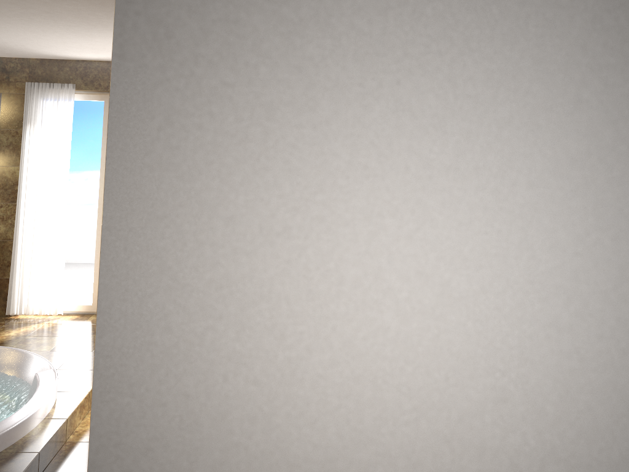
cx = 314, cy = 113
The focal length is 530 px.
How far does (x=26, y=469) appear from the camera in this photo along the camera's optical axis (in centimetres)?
250

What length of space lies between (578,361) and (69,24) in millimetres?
3602

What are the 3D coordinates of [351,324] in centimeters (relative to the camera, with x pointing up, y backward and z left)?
(-59, -150, -10)

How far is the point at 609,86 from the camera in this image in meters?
1.58

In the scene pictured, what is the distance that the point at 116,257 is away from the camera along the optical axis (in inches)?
58.1

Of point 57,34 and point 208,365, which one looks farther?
point 57,34

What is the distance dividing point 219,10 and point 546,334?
1324mm

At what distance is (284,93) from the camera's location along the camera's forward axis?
5.03ft

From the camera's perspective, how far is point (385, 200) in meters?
1.53

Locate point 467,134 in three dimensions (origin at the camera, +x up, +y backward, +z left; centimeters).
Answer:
(-6, -155, -45)

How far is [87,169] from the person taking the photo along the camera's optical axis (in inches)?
745

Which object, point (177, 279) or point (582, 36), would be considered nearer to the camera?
point (177, 279)

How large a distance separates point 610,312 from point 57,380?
3.16 meters

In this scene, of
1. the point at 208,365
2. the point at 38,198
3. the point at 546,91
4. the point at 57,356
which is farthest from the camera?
the point at 38,198

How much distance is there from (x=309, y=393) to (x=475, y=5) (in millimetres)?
1209

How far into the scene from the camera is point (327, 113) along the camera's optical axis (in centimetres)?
154

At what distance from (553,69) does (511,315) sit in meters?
0.73

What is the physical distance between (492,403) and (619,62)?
1.06m

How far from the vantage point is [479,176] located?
1545mm

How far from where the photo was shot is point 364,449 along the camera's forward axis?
1.47 metres

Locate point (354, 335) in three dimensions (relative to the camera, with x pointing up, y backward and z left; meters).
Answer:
(-0.62, -1.49, -0.11)

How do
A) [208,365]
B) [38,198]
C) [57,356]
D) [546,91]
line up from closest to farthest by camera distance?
[208,365], [546,91], [57,356], [38,198]

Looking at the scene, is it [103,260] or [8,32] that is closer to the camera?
[103,260]
